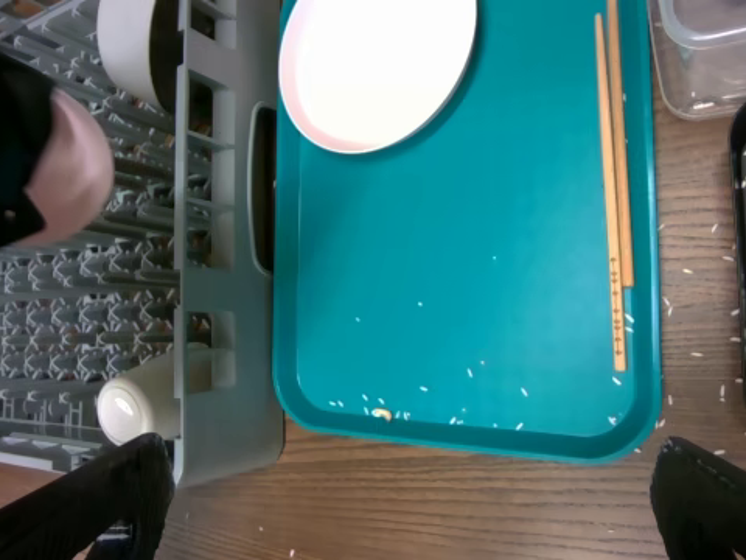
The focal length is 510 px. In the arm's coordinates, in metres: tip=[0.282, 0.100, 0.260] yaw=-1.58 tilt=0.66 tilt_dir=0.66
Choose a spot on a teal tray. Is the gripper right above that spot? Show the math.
Teal tray: at (442, 302)
Spot straight below the gripper: (586, 356)
Gap right in the picture ≈ -0.104 m
Gap up in the picture ≈ 0.037 m
Picture right, in the arm's axes = (cos(yaw), sin(yaw)) = (cos(-1.58), sin(-1.58)) = (-0.009, -1.000)
Picture up, in the arm's axes = (-sin(yaw), cos(yaw)) = (1.000, -0.009)
Move = gap right · picture right + gap up · picture up = -0.104 · (-0.009, -1.000) + 0.037 · (1.000, -0.009) = (0.038, 0.104) m
Target = tip + move = (0.282, 0.100) + (0.038, 0.104) = (0.320, 0.204) m
Distance to move = √(0.038² + 0.104²) = 0.111 m
Lined up (within 0.02 m)? 0.111 ≥ 0.02, so no
